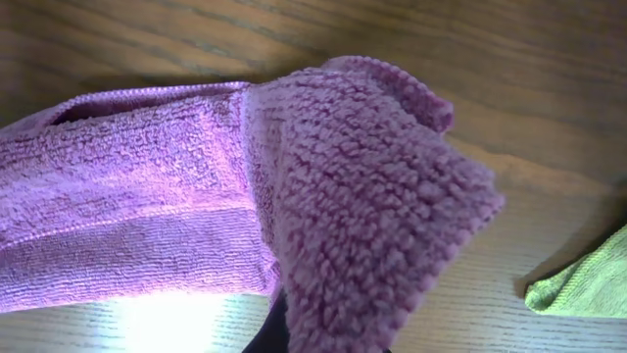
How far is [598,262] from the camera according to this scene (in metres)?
0.218

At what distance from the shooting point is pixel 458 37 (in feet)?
0.608

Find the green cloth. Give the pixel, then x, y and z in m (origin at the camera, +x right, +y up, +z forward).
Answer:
[583, 287], at (0.192, -0.079, 0.221)

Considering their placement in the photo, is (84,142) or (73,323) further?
(73,323)

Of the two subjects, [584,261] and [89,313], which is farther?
[584,261]

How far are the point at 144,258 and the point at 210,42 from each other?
12.7cm

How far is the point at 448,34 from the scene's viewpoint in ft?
0.604

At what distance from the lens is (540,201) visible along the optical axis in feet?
0.706

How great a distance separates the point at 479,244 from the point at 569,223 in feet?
0.224

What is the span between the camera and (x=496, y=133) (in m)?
0.201

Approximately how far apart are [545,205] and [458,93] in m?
0.102

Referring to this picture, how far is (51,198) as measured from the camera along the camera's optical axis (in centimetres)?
16.7

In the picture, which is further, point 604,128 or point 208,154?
point 604,128

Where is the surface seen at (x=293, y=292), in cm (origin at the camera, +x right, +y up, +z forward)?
(-0.4, -2.6, 7.1)

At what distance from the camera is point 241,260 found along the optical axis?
0.185m

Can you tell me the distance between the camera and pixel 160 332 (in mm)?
202

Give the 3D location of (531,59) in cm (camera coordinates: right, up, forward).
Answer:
(13.6, 7.1, 19.3)

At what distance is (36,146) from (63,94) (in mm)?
31
